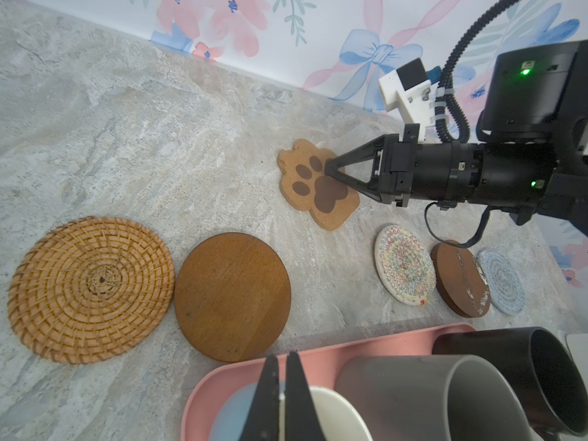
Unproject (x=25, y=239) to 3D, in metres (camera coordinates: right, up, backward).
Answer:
(-0.208, -0.013, -0.178)

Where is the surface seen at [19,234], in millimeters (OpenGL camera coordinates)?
(-213, -10, -178)

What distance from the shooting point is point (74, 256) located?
0.183 m

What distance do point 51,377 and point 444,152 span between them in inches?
14.65

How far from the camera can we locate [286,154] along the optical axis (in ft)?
1.093

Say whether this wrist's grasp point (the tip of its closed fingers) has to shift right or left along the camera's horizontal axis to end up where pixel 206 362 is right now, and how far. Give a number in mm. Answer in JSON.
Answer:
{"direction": "left", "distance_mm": 67}

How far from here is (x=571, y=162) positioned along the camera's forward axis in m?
0.207

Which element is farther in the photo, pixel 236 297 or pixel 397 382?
pixel 236 297

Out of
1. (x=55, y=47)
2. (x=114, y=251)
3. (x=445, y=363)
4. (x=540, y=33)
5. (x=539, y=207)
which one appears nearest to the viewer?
(x=445, y=363)

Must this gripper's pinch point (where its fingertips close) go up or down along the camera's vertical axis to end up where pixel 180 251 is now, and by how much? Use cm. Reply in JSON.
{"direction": "up", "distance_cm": 2.5}

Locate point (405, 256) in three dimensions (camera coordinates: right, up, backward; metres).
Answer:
(0.152, -0.048, -0.352)

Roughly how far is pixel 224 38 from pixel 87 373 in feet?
1.281

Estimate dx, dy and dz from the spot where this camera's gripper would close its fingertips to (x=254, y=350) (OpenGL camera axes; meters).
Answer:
(-0.028, -0.053, -0.120)

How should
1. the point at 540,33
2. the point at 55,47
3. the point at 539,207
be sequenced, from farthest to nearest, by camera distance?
the point at 540,33, the point at 55,47, the point at 539,207

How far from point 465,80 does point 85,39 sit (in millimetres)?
602

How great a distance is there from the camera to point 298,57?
0.393 meters

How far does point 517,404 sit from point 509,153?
7.56 inches

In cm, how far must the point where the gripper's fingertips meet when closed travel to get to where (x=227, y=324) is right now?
13.2

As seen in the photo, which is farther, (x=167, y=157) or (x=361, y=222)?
(x=361, y=222)

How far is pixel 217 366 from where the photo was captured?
20.4 cm

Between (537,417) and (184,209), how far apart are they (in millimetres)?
367

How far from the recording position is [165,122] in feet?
0.895

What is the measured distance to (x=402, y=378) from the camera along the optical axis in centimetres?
18.4

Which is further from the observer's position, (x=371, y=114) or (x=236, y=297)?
(x=371, y=114)

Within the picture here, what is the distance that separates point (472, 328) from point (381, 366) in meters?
0.212

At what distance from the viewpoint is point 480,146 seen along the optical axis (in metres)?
0.257

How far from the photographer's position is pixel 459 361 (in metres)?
0.170
